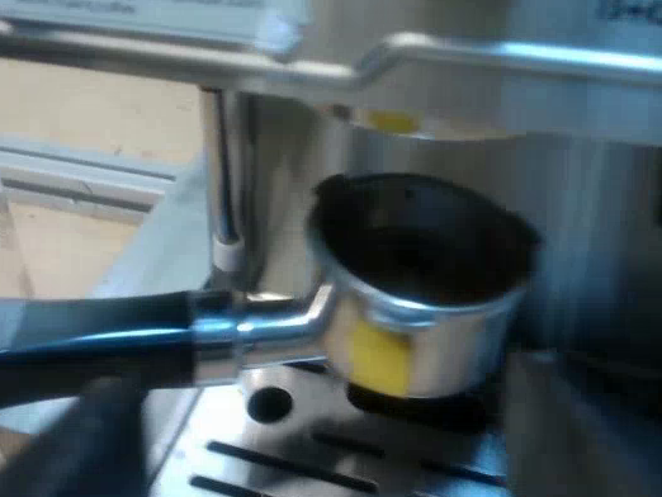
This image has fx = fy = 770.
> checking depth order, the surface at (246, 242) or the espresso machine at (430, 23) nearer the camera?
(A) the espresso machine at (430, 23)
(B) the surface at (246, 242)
(A)
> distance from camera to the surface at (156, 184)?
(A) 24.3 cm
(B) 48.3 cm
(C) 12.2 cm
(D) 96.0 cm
(B)
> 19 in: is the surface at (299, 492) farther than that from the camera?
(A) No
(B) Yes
(A)
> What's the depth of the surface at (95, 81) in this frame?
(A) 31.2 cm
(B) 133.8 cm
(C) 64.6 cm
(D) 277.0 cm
(C)
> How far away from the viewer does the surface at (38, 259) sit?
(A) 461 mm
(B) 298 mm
(A)
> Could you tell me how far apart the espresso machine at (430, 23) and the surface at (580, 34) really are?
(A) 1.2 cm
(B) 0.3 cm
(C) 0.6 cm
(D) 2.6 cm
(D)
